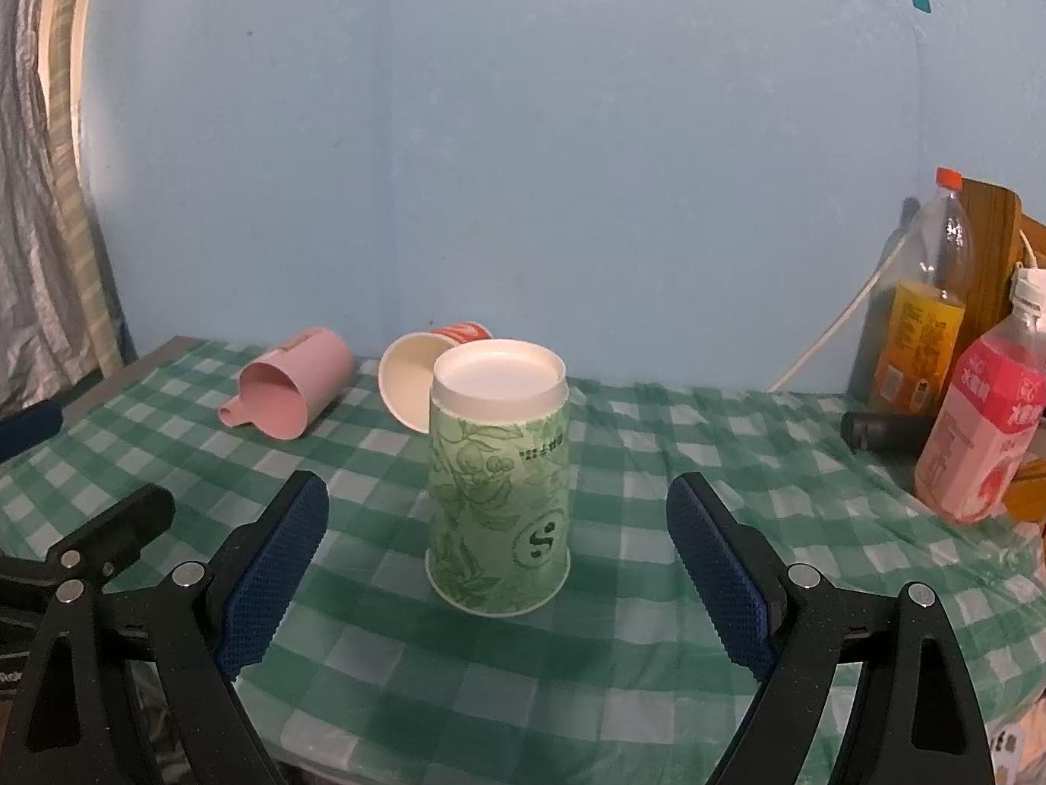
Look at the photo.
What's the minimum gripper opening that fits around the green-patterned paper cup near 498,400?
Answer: The green-patterned paper cup near 498,400: about 6.2 cm.
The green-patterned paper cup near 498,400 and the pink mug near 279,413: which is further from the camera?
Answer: It's the pink mug.
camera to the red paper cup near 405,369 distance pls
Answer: It's about 39.5 cm away.
